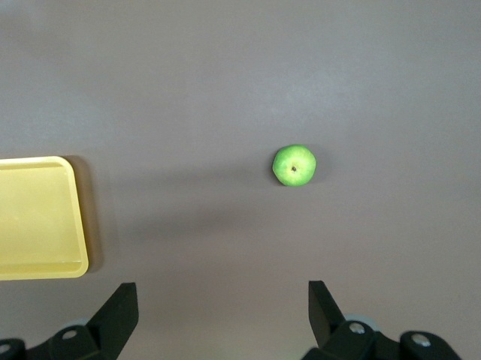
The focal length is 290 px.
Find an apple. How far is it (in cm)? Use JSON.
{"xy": [294, 161], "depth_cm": 51.4}
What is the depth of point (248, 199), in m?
0.600
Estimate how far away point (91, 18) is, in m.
0.554
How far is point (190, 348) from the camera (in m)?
0.673
